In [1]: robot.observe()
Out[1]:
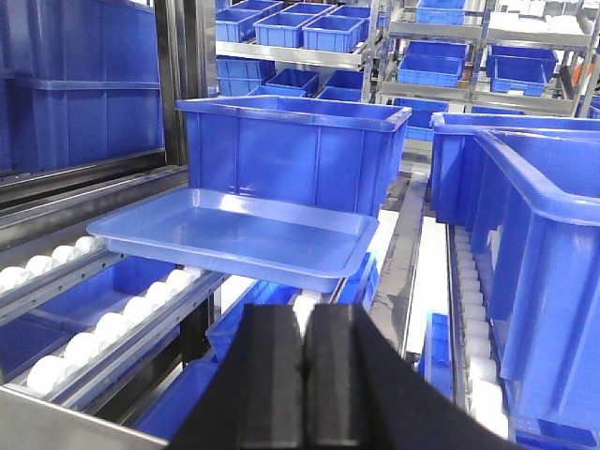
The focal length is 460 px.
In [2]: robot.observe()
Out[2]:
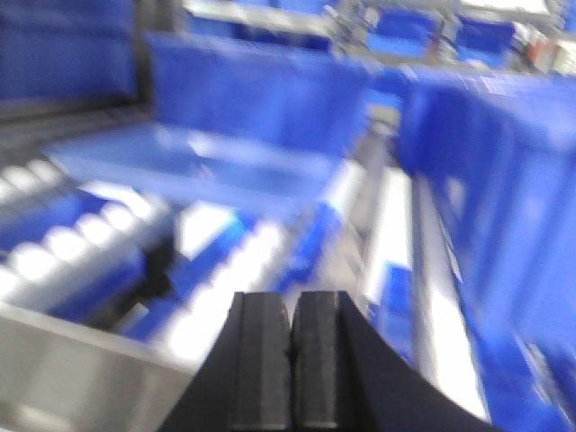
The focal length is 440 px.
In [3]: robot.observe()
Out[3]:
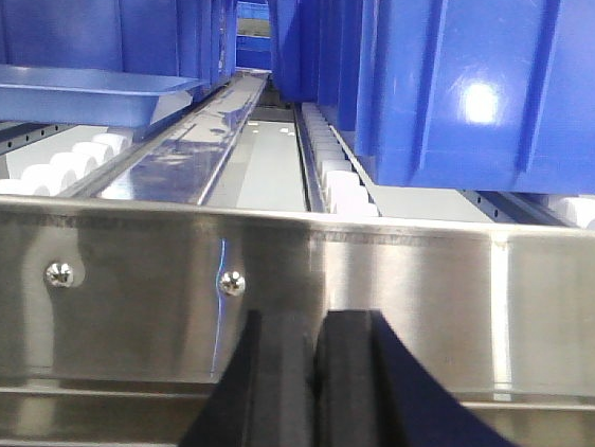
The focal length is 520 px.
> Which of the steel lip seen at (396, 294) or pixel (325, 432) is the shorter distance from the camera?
pixel (325, 432)
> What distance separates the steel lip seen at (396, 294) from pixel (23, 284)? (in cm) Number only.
13.4
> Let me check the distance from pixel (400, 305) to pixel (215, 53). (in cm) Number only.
65.9
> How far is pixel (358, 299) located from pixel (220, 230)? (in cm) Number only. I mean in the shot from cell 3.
5.6
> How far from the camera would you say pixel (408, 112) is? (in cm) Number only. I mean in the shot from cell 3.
29.3
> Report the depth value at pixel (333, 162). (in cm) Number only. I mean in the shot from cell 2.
67.8
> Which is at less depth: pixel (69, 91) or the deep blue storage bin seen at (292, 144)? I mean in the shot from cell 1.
deep blue storage bin seen at (292, 144)
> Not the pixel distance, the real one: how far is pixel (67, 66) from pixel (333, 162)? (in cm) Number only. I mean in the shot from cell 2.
56.0
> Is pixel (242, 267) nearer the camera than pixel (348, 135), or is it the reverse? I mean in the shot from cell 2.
pixel (242, 267)
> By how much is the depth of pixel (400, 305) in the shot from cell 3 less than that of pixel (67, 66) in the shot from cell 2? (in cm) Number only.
66.6
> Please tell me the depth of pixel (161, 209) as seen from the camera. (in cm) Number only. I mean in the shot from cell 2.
48.7
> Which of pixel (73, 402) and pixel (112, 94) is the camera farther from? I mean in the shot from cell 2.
pixel (112, 94)
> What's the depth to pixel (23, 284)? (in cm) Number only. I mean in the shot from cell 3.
19.2
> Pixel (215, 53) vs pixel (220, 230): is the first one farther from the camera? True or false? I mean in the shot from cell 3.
true
